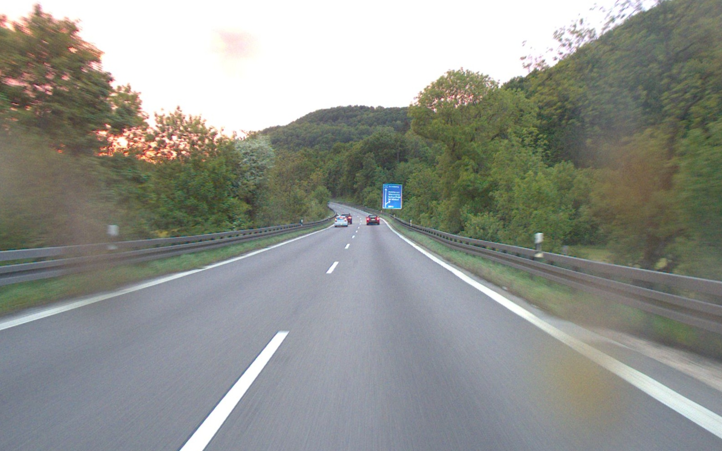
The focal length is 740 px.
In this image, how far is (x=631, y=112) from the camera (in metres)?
37.9

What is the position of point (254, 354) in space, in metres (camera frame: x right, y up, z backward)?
(-1.24, -1.44, -8.65)

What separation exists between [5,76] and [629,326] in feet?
89.9

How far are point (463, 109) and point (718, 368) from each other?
72849mm

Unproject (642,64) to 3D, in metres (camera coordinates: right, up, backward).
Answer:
(13.86, 7.55, -35.76)

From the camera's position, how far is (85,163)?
28.0 m

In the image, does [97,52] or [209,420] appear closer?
[209,420]

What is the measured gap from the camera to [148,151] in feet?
179

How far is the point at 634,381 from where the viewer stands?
24.0 feet

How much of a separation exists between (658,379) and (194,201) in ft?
150

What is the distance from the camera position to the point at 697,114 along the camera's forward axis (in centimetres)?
3340

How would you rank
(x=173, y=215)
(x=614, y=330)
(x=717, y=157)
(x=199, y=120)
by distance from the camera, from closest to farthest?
1. (x=614, y=330)
2. (x=717, y=157)
3. (x=173, y=215)
4. (x=199, y=120)

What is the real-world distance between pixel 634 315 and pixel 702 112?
2596 centimetres

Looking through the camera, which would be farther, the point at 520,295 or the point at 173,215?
the point at 173,215

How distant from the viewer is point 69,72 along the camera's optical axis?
2844 cm

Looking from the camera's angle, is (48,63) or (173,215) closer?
(48,63)

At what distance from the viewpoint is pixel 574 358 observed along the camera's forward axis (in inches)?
336

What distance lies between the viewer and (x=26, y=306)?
1273cm

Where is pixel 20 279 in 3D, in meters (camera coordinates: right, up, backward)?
(-5.82, -0.88, -12.86)

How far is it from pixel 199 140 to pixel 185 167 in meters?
2.18

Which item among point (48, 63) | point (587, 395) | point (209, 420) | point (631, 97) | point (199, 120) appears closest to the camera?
point (209, 420)

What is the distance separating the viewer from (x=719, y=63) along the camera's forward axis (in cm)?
2917

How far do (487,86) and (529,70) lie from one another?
3845 centimetres
